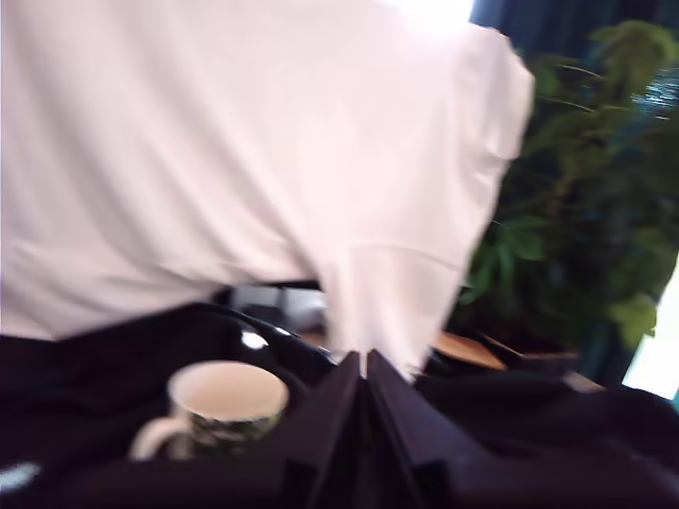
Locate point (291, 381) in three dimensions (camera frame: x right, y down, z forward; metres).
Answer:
(-0.051, 0.127, 0.476)

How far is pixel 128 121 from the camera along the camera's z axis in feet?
1.426

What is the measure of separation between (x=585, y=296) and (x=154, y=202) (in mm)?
525

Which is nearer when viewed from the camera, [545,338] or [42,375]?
[42,375]

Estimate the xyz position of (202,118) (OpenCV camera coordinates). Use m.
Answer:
(-0.132, -0.127, 0.452)

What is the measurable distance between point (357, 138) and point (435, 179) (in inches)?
3.97

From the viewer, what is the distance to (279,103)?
1.573 ft

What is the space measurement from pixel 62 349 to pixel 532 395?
471 millimetres

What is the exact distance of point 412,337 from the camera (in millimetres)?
543

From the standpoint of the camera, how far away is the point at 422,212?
1.771 feet

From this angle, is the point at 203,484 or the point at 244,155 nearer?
the point at 203,484

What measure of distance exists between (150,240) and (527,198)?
0.449 m

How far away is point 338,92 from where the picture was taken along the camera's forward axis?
19.86 inches

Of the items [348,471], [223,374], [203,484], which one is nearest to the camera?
[203,484]

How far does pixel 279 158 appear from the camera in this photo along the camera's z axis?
48.0 centimetres

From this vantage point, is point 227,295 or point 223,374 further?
point 227,295

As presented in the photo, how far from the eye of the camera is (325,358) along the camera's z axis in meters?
0.528

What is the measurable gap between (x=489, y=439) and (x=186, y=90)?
423 millimetres

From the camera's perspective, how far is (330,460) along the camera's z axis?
0.280 feet

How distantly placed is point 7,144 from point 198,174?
0.524 ft

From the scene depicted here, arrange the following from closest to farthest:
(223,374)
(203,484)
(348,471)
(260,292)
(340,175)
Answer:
(203,484)
(348,471)
(223,374)
(340,175)
(260,292)

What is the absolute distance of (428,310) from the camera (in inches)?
21.57

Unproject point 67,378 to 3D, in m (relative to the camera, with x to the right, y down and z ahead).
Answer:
(-0.250, 0.114, 0.439)
